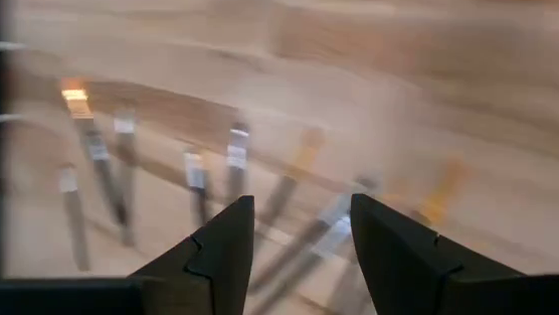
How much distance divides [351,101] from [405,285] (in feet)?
0.539

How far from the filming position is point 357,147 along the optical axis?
0.728 feet

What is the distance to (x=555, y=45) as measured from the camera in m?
0.163

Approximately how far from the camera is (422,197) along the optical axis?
0.204m

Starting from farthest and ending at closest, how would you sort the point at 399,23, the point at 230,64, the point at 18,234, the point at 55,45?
the point at 18,234, the point at 55,45, the point at 230,64, the point at 399,23

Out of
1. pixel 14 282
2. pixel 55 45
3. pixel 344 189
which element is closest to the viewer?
pixel 14 282

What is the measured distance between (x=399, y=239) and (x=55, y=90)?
0.479 metres

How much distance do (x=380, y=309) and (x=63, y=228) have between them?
486 millimetres

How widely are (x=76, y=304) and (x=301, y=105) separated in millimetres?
215

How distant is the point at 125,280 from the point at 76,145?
0.439 m

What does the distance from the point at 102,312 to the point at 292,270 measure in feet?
0.780

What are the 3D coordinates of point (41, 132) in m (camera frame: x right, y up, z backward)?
(-0.332, 0.035, -0.446)

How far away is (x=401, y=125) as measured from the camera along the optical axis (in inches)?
8.10

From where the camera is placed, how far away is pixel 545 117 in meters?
0.169

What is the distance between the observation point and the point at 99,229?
0.398 metres

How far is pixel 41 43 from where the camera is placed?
42.1cm

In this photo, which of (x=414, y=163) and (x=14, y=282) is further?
(x=414, y=163)

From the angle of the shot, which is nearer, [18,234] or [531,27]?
[531,27]

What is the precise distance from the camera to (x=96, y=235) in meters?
0.402

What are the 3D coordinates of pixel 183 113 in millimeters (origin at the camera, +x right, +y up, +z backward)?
(-90, 41, -302)

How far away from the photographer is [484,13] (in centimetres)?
17.7

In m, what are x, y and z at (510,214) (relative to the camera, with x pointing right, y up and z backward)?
(0.129, -0.032, -0.182)

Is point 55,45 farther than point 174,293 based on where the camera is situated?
Yes
